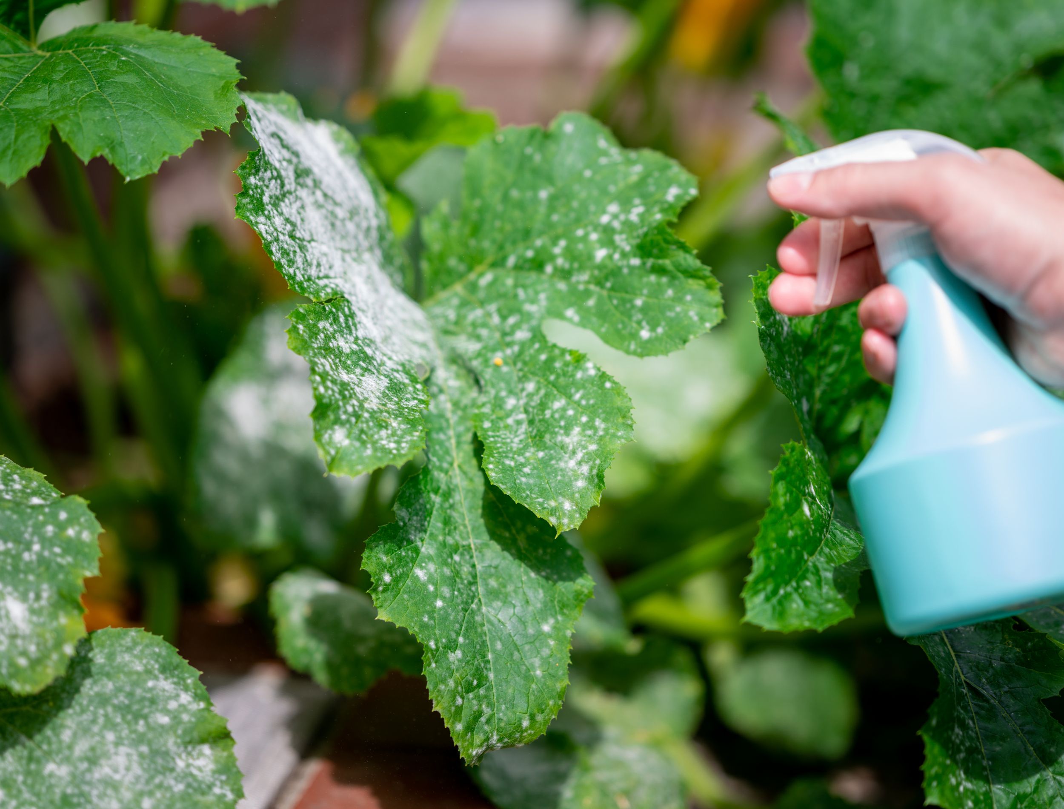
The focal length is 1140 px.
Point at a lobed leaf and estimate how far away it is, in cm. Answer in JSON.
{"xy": [482, 378], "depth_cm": 46.9}
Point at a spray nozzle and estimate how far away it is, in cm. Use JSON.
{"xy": [881, 229], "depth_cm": 37.9}
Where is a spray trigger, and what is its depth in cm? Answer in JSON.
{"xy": [828, 262], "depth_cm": 40.4}
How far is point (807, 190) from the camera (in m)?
0.373
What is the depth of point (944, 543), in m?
0.347
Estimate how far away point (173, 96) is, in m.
0.417
